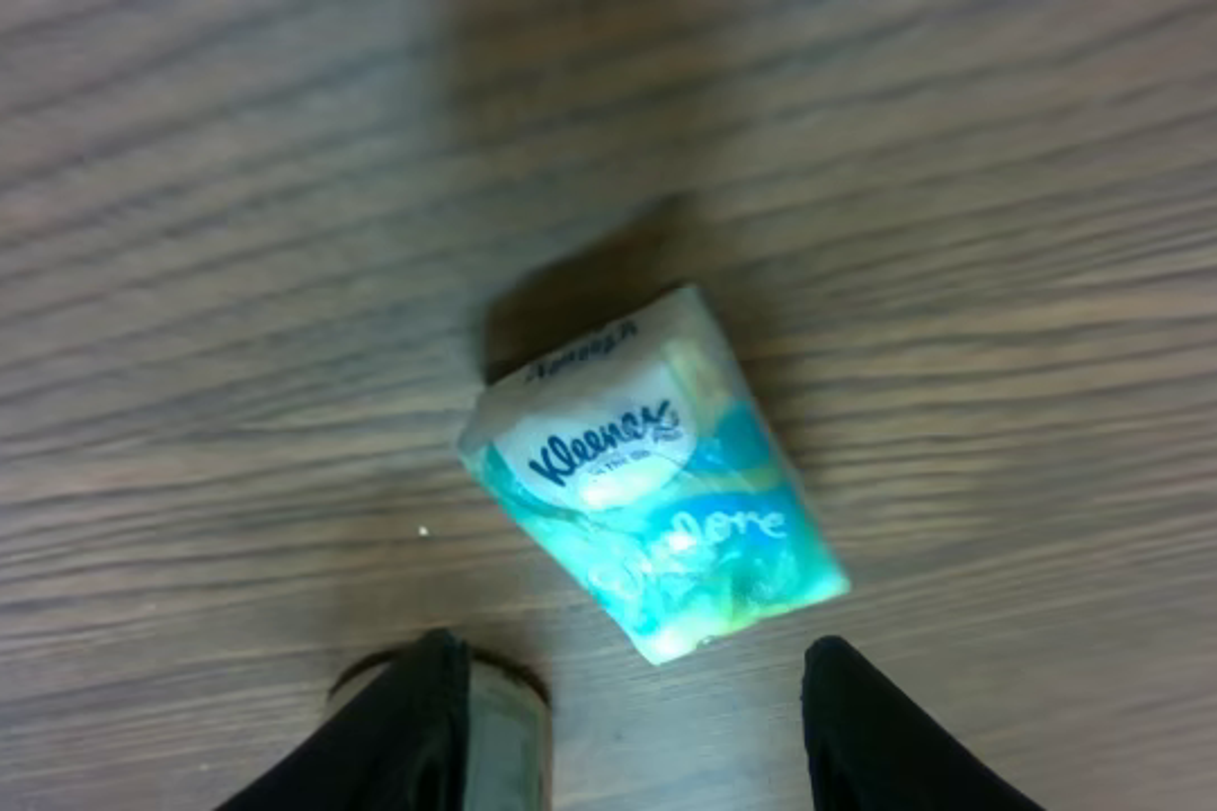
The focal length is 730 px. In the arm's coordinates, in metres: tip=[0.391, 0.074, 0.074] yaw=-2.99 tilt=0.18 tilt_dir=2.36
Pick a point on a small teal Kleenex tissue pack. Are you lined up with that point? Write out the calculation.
Small teal Kleenex tissue pack: at (656, 478)
Where the gripper would land: (627, 457)
Gap right in the picture ~ 0.005 m
Gap up in the picture ~ -0.005 m
Picture right, in the arm's axes = (cos(yaw), sin(yaw)) = (cos(-2.99), sin(-2.99)) = (-0.989, -0.151)
Picture up, in the arm's axes = (-sin(yaw), cos(yaw)) = (0.151, -0.989)
Move = gap right * picture right + gap up * picture up = 0.005 * (-0.989, -0.151) + (-0.005) * (0.151, -0.989) = (-0.006, 0.004) m
Goal = tip + move = (0.391, 0.074) + (-0.006, 0.004) = (0.385, 0.078) m
Distance to move = sqrt((-0.006)**2 + 0.004**2) = 0.007 m
Lined up (within 0.02 m)? 0.007 < 0.02, so yes
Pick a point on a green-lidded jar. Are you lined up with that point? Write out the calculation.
Green-lidded jar: at (514, 733)
Where the gripper would land: (627, 457)
Gap right in the picture ~ -0.031 m
Gap up in the picture ~ -0.097 m
Picture right, in the arm's axes = (cos(yaw), sin(yaw)) = (cos(-2.99), sin(-2.99)) = (-0.989, -0.151)
Picture up, in the arm's axes = (-sin(yaw), cos(yaw)) = (0.151, -0.989)
Move = gap right * picture right + gap up * picture up = -0.031 * (-0.989, -0.151) + (-0.097) * (0.151, -0.989) = (0.016, 0.101) m
Goal = tip + move = (0.391, 0.074) + (0.016, 0.101) = (0.407, 0.175) m
Distance to move = sqrt(0.016**2 + 0.101**2) = 0.102 m
Lined up (within 0.02 m)? 0.102 >= 0.02, so no
